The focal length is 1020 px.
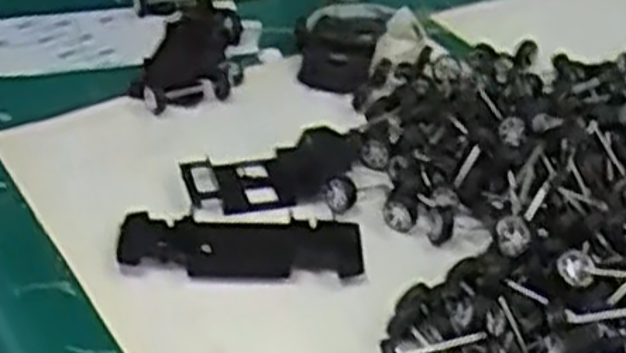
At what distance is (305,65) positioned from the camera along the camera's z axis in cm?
68.1

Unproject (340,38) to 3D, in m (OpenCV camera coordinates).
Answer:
(0.019, -0.093, 0.697)

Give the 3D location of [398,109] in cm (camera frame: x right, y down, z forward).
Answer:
(5.2, -4.1, 63.4)

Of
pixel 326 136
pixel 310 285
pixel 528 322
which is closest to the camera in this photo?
pixel 528 322

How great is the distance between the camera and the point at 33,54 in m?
0.700

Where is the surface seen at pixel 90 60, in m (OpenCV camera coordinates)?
(-0.153, -0.080, 0.698)

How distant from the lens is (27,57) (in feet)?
2.296

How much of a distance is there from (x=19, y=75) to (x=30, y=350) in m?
0.256

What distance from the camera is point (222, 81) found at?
25.44 inches

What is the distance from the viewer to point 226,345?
0.474m

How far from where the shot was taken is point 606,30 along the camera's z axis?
2.849ft

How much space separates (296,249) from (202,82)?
6.56 inches

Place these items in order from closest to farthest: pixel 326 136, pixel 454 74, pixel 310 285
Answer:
pixel 310 285, pixel 326 136, pixel 454 74

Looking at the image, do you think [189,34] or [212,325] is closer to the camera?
[212,325]

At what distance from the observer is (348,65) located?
687mm

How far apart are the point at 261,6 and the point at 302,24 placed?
0.241 ft

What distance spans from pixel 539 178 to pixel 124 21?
34.5 centimetres

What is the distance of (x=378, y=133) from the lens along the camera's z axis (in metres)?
0.609

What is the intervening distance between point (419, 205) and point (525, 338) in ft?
0.412

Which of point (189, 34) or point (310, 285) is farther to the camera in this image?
point (189, 34)

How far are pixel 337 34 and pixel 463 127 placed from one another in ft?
0.454

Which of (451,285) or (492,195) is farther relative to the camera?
(492,195)

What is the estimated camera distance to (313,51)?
68.6 centimetres
